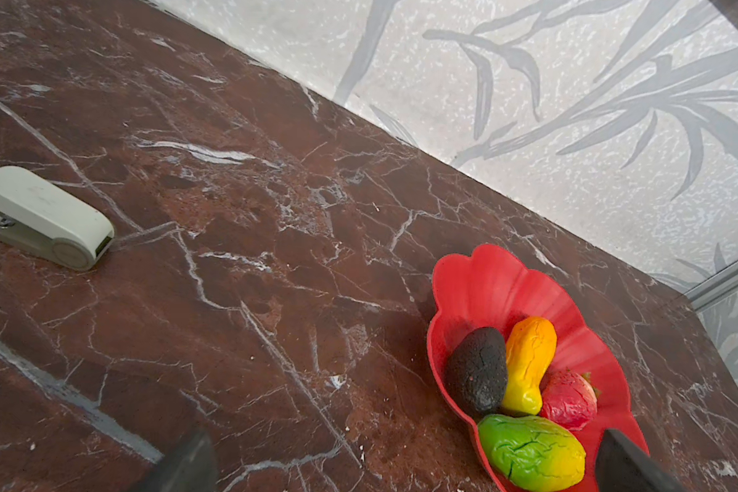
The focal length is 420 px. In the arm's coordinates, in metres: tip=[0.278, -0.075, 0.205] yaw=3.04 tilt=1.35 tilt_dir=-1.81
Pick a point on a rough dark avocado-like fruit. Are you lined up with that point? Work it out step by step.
Rough dark avocado-like fruit: pixel (478, 375)
Spot straight below the gripper: below the image
Offset right in the image: about 0.165 m
Offset up in the image: about 0.134 m
Image right, in the arm's axes = (cos(yaw), sin(yaw)) = (cos(3.04), sin(3.04)) = (-0.995, 0.101)
Image up, in the arm's axes = (-sin(yaw), cos(yaw)) = (-0.101, -0.995)
Move = offset right * image right + offset up * image up = 0.165 * (-0.995, 0.101) + 0.134 * (-0.101, -0.995) = (-0.178, -0.117) m
Goal = tip + move = (0.278, -0.075) + (-0.178, -0.117) = (0.100, -0.192) m
Length of the move = sqrt((-0.178)^2 + (-0.117)^2) = 0.213 m
Lined up (within 0.02 m)? 0.213 >= 0.02, so no
